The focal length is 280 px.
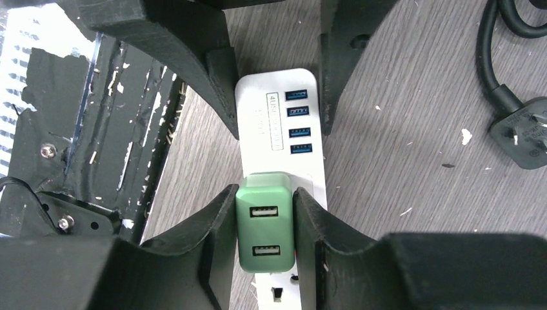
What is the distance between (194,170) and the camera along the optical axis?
20.4 centimetres

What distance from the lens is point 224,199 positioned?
0.12 metres

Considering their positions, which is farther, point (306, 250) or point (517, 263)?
point (306, 250)

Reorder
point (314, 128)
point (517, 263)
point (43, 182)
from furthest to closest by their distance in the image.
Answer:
point (43, 182)
point (314, 128)
point (517, 263)

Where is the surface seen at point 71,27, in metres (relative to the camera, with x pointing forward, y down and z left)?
(0.193, -0.091, 0.138)

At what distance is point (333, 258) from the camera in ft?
0.21

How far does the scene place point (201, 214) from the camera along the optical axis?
0.339ft

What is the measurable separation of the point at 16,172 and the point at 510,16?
35.2cm

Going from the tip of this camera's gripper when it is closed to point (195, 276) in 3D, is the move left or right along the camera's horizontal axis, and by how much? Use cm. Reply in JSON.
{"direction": "left", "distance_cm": 1.8}

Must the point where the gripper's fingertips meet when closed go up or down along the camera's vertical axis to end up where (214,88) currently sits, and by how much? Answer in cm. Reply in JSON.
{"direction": "up", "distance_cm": 5.3}

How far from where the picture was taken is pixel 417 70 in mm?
184

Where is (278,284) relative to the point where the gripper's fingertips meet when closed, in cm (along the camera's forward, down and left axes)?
(2.7, 6.2, -0.9)

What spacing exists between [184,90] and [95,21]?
0.12m

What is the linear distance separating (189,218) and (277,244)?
44 mm

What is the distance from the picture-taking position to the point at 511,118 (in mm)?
165

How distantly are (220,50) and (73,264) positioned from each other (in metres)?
0.13

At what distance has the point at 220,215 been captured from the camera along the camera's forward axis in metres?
0.10

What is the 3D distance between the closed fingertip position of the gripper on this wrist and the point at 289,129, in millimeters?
39

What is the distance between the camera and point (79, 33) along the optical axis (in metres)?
0.19

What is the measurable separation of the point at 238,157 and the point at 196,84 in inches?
2.98

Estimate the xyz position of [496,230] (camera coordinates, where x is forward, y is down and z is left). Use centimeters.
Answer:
(19.5, 5.1, -16.0)

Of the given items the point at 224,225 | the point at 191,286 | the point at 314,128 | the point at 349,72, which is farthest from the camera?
the point at 314,128

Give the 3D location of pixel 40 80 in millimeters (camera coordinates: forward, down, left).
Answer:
(199, -56, 166)

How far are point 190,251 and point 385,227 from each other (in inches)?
6.58

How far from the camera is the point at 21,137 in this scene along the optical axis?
0.21 m

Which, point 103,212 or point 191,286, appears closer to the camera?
point 191,286

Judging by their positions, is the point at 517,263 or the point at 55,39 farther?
the point at 55,39
